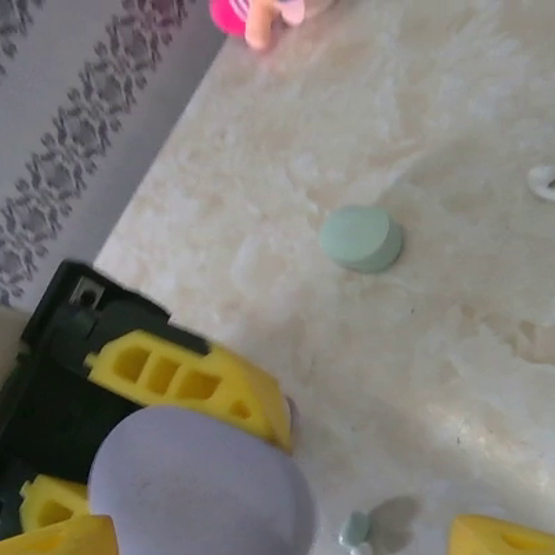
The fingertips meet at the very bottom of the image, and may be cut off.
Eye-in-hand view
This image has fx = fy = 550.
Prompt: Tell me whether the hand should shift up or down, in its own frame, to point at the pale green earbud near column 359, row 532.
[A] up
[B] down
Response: B

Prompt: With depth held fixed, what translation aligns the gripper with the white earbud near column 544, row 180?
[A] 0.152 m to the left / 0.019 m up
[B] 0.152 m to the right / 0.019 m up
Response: B

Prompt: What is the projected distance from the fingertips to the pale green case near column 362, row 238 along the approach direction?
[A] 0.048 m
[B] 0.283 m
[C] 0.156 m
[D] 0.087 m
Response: B

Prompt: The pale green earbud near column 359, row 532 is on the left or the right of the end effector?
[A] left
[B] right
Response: B

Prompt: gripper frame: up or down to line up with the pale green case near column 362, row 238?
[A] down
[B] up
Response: A

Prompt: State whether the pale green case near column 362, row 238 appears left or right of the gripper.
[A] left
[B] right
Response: B

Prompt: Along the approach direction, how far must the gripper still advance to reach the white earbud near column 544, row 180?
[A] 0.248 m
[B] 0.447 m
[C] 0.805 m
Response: A

